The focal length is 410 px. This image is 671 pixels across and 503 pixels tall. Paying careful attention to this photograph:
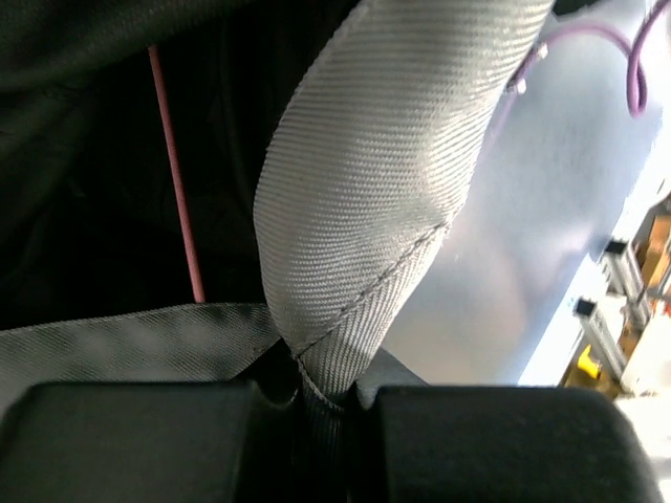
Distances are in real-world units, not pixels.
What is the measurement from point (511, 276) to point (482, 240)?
0.083 meters

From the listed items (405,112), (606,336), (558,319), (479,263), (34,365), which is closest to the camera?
(405,112)

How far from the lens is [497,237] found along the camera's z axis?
0.456 m

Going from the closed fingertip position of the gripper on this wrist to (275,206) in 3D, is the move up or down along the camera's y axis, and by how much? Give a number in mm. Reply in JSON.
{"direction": "up", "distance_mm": 28}

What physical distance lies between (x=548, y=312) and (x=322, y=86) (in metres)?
0.597

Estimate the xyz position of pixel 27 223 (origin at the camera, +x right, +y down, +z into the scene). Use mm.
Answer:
(-129, -13, 168)

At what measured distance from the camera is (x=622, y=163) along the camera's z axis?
605 millimetres

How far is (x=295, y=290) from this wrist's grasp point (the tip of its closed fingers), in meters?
0.074

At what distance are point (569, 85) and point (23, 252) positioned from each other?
1.781ft

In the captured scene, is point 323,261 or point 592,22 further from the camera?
point 592,22

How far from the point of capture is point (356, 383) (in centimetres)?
7.6

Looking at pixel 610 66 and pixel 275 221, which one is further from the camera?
pixel 610 66

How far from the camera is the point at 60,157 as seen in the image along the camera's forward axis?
16.1 centimetres

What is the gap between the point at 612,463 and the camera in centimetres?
3.0

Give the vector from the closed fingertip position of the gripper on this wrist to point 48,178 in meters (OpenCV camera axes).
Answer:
(-0.114, -0.050, 0.013)

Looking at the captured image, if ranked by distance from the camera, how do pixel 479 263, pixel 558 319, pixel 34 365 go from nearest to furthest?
pixel 34 365
pixel 479 263
pixel 558 319

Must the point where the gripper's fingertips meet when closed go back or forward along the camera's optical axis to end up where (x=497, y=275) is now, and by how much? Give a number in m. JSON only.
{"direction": "forward", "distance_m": 0.324}

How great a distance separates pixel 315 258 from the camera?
0.074 m

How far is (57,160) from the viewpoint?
162 millimetres

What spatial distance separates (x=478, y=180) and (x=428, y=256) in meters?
0.367

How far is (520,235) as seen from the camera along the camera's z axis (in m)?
0.483

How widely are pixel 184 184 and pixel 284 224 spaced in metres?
0.134

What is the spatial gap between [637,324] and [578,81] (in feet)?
1.612

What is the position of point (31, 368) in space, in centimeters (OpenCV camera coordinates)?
(-12.1, 4.5, 16.0)

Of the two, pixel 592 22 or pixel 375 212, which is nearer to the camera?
pixel 375 212

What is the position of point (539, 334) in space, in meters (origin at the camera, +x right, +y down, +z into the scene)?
(0.284, 0.112, 0.570)

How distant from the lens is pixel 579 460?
0.099 feet
